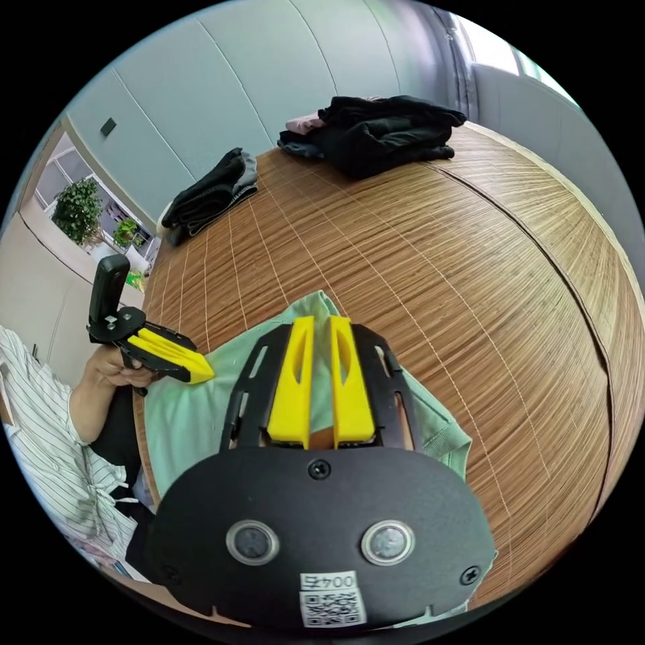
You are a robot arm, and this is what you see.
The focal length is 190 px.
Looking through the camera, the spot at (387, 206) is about 30 centimeters away.
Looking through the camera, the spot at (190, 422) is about 23 centimeters away.
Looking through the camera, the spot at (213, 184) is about 41 centimeters away.
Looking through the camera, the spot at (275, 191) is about 44 centimeters away.
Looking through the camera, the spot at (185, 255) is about 45 centimeters away.
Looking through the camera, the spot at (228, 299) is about 31 centimeters away.
